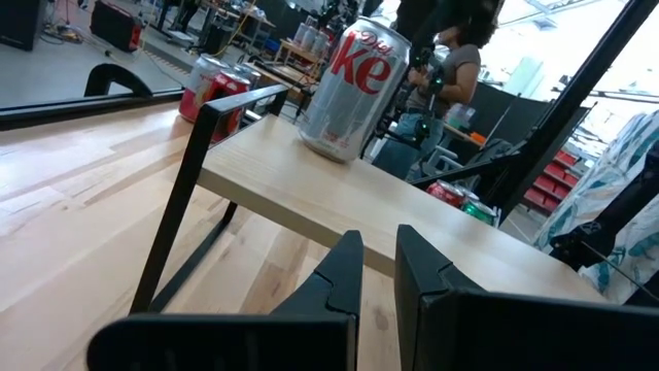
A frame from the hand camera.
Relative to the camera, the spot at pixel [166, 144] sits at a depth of 52.8 cm.
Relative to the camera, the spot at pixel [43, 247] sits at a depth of 27.3 cm.
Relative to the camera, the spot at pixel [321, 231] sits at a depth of 20.2 cm.
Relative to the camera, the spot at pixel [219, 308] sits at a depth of 30.4 cm.
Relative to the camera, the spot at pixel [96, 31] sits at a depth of 389.0 cm.
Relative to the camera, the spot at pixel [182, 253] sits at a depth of 34.2 cm.
